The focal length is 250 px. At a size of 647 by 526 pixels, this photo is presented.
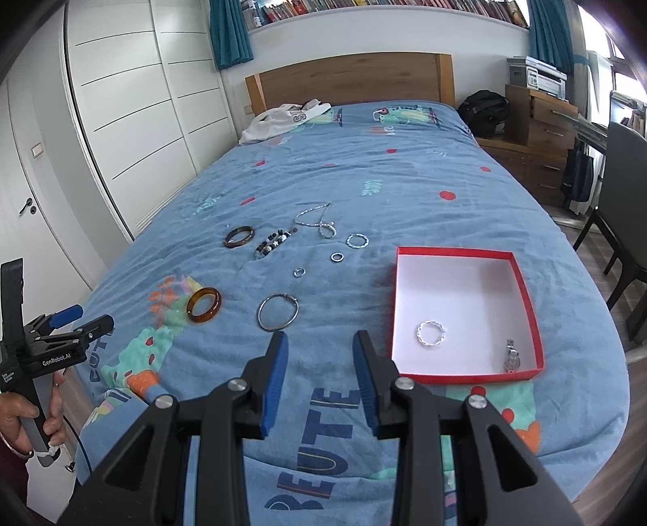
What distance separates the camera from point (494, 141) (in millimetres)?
1138

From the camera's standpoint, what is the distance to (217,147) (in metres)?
1.699

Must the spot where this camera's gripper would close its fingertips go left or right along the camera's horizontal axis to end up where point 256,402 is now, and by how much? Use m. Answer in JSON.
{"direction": "left", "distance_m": 0.021}

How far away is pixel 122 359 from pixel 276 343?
48.7cm

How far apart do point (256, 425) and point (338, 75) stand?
198.1 centimetres

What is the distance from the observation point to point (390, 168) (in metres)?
0.706

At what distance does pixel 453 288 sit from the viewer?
34.7 centimetres

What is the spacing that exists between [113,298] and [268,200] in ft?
1.761

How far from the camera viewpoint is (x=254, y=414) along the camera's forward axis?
0.218ft

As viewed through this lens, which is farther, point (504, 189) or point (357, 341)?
point (504, 189)

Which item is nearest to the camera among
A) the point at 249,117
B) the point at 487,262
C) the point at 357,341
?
the point at 357,341

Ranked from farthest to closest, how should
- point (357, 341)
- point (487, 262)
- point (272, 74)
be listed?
point (272, 74)
point (487, 262)
point (357, 341)

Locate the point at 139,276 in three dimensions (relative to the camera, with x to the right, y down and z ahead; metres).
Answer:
(-0.496, 0.011, 0.551)

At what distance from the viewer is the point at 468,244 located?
0.405 m

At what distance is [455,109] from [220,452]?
2039 mm

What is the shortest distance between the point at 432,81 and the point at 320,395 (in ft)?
6.362

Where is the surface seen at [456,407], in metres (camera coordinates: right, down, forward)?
(0.043, 0.042, 0.061)

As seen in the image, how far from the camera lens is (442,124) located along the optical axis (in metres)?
1.072

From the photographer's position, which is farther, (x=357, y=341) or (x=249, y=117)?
(x=249, y=117)

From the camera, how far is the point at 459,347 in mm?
281

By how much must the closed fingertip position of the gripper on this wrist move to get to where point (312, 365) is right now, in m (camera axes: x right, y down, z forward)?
(-0.011, 0.085, 0.179)

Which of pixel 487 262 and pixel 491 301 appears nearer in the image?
pixel 491 301

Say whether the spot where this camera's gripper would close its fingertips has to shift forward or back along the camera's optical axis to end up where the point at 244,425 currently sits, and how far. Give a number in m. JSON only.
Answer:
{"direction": "back", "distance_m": 0.068}

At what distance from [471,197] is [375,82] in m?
1.430

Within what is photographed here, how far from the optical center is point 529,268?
326 mm

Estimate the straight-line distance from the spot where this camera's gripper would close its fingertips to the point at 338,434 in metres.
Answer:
0.185

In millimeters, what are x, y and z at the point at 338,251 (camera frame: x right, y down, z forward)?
(34, -37, 452)
